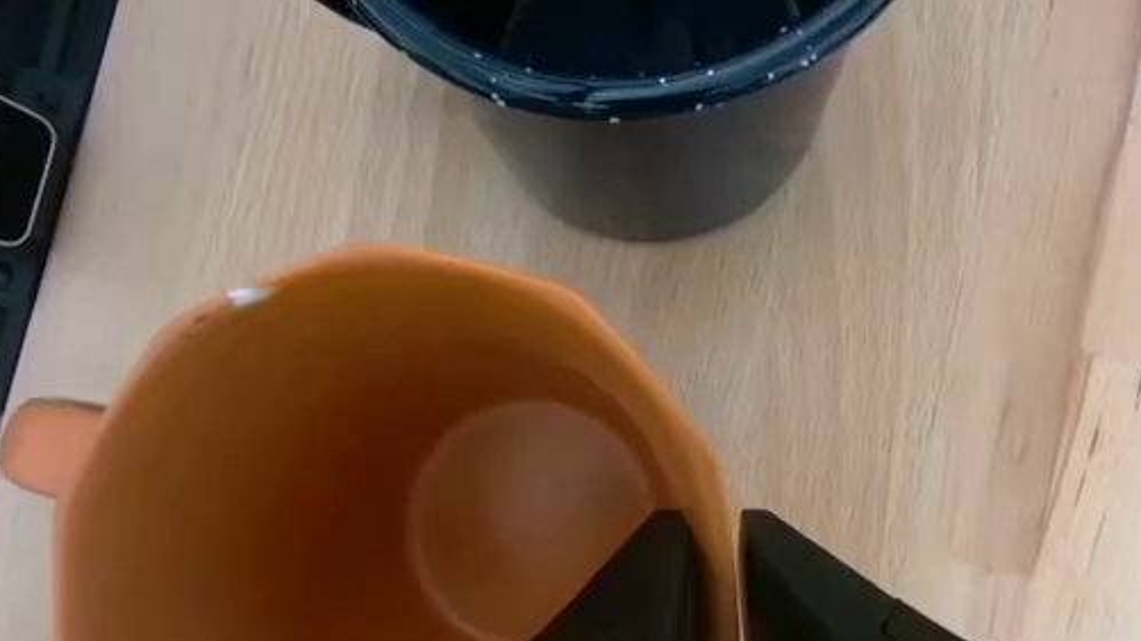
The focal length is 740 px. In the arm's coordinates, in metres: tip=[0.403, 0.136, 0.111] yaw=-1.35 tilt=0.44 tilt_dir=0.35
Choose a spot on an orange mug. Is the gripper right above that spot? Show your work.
Orange mug: at (362, 521)
Going straight down, the gripper lands at: (723, 537)
Offset right in the picture: about -0.068 m
Offset up in the picture: about 0.000 m
Picture right, in the arm's axes = (cos(yaw), sin(yaw)) = (cos(-1.35), sin(-1.35)) = (0.219, -0.976)
Picture up, in the arm's axes = (-sin(yaw), cos(yaw)) = (0.976, 0.219)
Move = offset right * picture right + offset up * picture up = -0.068 * (0.219, -0.976) + 0.000 * (0.976, 0.219) = (-0.015, 0.066) m
Target = tip + move = (0.403, 0.136) + (-0.015, 0.066) = (0.388, 0.202) m
Distance to move = sqrt((-0.015)^2 + 0.066^2) = 0.068 m
Lined up (within 0.02 m)? 0.068 >= 0.02, so no
